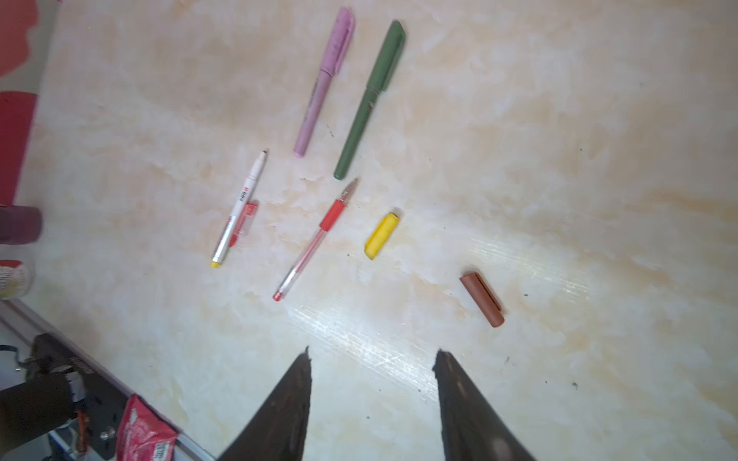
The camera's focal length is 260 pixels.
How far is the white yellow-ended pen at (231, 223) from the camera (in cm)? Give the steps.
Actual size: about 13.0 cm
Endpoints: (213, 267), (263, 150)
Size in pixels = sqrt((263 - 213)^2 + (267 - 150)^2) = 127 px
Distance = focal length * actual size / size in pixels = 260 * 13.0 / 127 = 26.6 cm
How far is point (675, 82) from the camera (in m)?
0.177
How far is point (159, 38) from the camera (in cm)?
33.0
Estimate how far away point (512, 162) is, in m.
0.205
